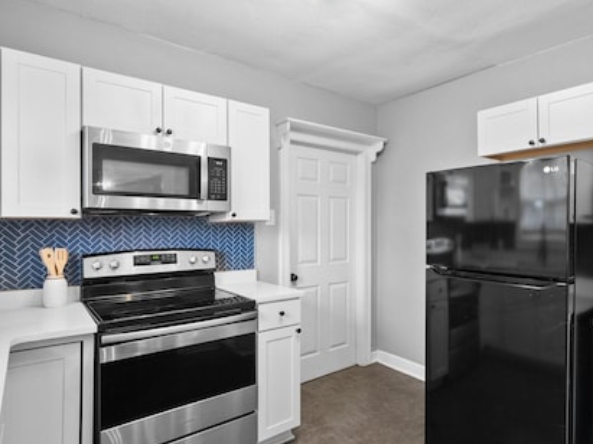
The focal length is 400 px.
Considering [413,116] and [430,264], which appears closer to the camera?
[430,264]

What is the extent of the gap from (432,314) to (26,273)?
2.24 m

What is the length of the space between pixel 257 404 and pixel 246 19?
2255 millimetres

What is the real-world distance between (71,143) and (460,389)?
2.42m

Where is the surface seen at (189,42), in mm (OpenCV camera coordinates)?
(-703, -1208, 2799)

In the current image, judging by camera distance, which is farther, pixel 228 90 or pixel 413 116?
pixel 413 116

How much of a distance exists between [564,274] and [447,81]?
2163 millimetres

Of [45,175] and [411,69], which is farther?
[411,69]

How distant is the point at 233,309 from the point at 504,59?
2.58m

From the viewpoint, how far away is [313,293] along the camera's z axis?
361 centimetres

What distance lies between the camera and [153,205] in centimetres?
228

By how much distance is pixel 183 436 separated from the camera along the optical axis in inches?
81.8

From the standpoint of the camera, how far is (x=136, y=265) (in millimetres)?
2489

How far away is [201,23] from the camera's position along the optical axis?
2.53m

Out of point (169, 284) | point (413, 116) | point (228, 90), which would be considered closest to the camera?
point (169, 284)

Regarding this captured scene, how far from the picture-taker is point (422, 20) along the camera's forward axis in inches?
92.6

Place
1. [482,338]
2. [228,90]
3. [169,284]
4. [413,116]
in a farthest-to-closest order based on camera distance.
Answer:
[413,116] → [228,90] → [169,284] → [482,338]

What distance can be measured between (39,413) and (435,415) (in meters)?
1.97

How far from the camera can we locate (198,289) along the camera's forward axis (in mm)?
2694

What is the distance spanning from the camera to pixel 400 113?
3.80 meters

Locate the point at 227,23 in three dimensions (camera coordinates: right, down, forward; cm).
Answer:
(-41, -121, 251)

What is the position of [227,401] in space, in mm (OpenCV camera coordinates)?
(-362, 966, 2206)

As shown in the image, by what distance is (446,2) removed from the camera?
213cm
